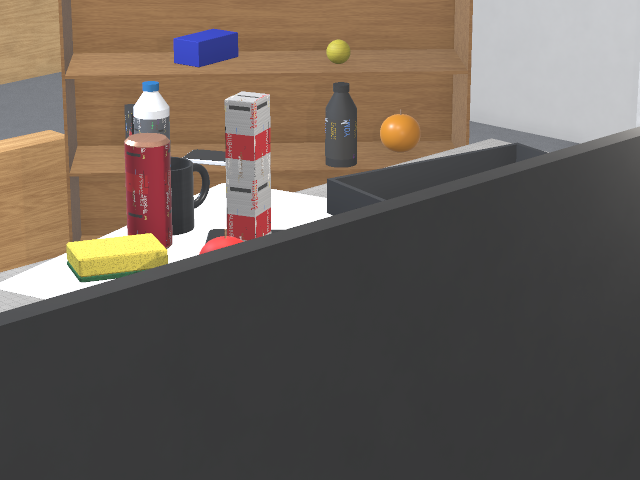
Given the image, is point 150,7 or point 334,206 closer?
point 334,206

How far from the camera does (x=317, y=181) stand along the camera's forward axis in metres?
3.331

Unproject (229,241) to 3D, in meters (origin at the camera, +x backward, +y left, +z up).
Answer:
(-1.896, 0.099, -0.002)

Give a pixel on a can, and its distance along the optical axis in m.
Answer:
(149, 186), 2.007 m

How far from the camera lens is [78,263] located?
1.930 m

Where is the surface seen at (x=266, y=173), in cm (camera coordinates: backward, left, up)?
(-197.1, 6.1, 7.6)

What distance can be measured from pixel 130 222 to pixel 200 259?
0.841 meters

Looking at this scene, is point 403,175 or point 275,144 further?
point 275,144

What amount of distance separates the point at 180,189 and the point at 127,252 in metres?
0.162

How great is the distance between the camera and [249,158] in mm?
1937

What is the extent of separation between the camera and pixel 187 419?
121.2 centimetres

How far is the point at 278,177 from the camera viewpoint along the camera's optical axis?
332.4 cm

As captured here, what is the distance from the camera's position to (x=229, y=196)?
196.2cm

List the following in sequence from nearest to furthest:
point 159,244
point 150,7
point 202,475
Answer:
point 202,475
point 159,244
point 150,7

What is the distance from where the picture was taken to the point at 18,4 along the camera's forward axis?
241.78 inches

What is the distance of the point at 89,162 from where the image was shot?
3.171 m

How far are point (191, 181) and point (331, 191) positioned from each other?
0.603ft

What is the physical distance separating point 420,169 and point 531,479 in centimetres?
78.4
